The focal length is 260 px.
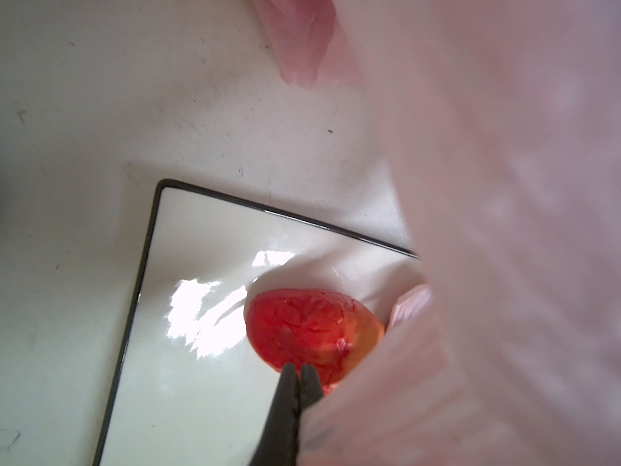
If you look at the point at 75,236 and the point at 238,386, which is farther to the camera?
the point at 238,386

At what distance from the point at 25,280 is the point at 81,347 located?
43 mm

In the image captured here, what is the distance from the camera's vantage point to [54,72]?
0.407 feet

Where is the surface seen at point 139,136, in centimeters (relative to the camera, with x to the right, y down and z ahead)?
(-9.2, -4.9, 13.7)

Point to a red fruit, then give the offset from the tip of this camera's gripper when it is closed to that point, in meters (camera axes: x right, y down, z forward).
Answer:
(313, 330), offset (0.005, -0.005, 0.036)

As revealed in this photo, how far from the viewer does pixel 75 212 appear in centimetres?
13.3

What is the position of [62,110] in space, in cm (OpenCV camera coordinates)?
(-12.6, -5.8, 12.7)

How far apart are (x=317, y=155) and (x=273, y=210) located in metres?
0.04

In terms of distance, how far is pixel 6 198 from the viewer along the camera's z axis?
4.88 inches

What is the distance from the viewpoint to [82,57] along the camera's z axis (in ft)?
0.42

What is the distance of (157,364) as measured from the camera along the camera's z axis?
0.14m

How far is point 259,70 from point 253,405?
0.626 ft

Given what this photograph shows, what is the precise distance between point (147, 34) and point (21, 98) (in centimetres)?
6.7

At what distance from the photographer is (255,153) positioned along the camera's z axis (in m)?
0.15

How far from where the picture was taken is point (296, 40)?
0.15 meters

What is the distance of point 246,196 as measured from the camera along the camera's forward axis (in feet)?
0.51

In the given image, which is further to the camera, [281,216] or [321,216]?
[321,216]

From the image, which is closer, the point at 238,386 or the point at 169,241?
the point at 169,241
